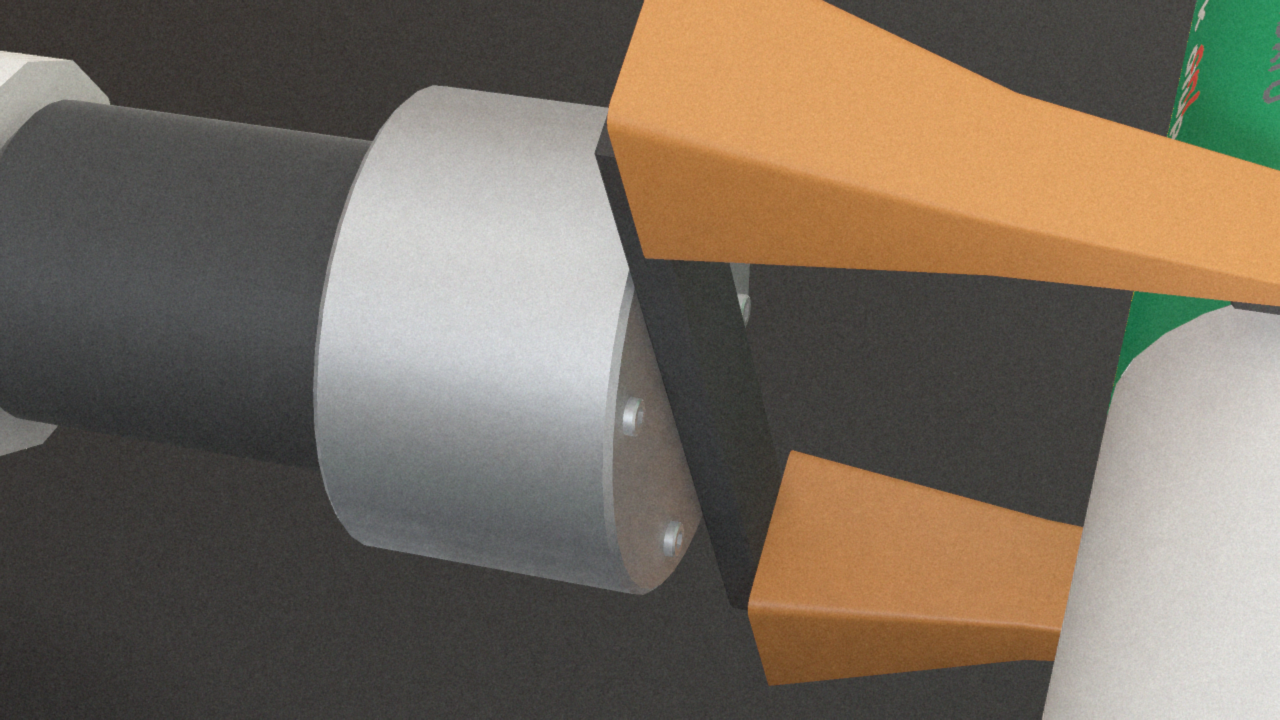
From the viewpoint, the point at (x=1123, y=295) is farther than the point at (x=677, y=337) by approximately 209 millimetres.
The segment joining the point at (x=1123, y=295) and the point at (x=677, y=337) has a length of 229 millimetres.
The point at (x=851, y=193) sits 299 millimetres from the camera.
The camera is separated from the point at (x=808, y=563) by 399 millimetres.
